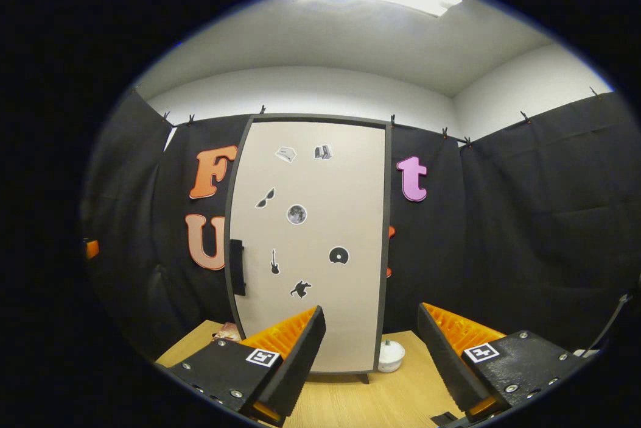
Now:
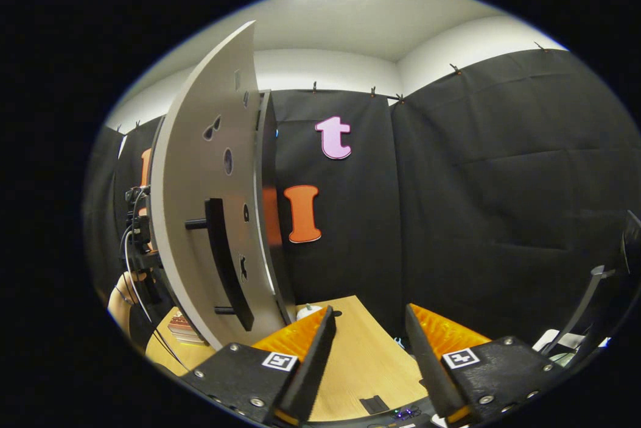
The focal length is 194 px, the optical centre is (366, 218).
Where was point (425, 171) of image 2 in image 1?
[493, 218]
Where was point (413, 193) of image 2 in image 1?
[479, 238]
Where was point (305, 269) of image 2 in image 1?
hidden
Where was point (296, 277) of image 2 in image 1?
hidden
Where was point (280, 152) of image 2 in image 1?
hidden
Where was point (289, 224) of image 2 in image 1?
hidden
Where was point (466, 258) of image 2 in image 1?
[522, 299]
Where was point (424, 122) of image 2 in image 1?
[494, 172]
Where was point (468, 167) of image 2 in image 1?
[533, 218]
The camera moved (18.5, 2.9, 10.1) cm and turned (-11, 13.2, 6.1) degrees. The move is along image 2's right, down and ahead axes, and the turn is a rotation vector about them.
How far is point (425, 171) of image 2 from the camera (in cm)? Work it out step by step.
Same point in image 1: (493, 218)
Lens distortion: too large to triangulate
Estimated depth ≈ 109.3 cm
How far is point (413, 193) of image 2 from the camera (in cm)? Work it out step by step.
Same point in image 1: (479, 238)
Lens distortion: too large to triangulate
Estimated depth ≈ 121.6 cm
